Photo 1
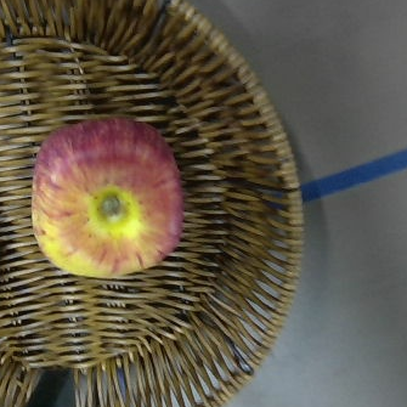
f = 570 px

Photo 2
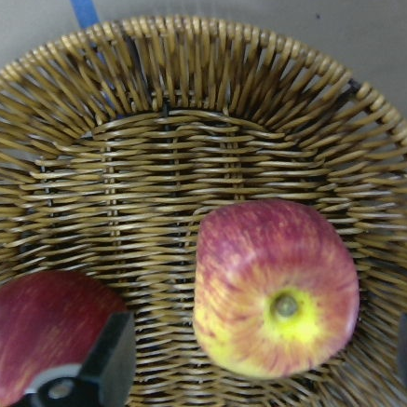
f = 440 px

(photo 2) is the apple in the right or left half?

right

